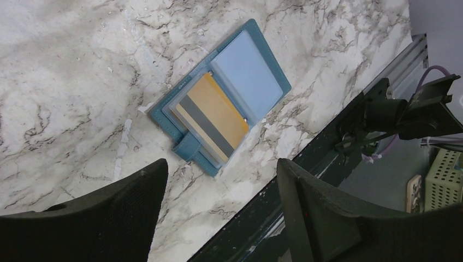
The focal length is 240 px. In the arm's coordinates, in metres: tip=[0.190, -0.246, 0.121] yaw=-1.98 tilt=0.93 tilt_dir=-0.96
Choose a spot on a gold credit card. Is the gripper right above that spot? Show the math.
Gold credit card: pixel (209, 114)
Where the gripper would land: (161, 141)
Error right in the picture ≈ 0.046 m
Error up in the picture ≈ 0.028 m
Picture right, in the arm's axes = (cos(yaw), sin(yaw)) = (cos(-1.98), sin(-1.98)) = (-0.398, -0.917)
Picture up, in the arm's axes = (-sin(yaw), cos(yaw)) = (0.917, -0.398)
Move = error right × picture right + error up × picture up = 0.046 × (-0.398, -0.917) + 0.028 × (0.917, -0.398) = (0.007, -0.053) m
New position = tip + move = (0.190, -0.246) + (0.007, -0.053) = (0.197, -0.299) m
Length of the move = √(0.007² + (-0.053)²) = 0.053 m
Lined up (within 0.02 m)? 0.053 ≥ 0.02, so no
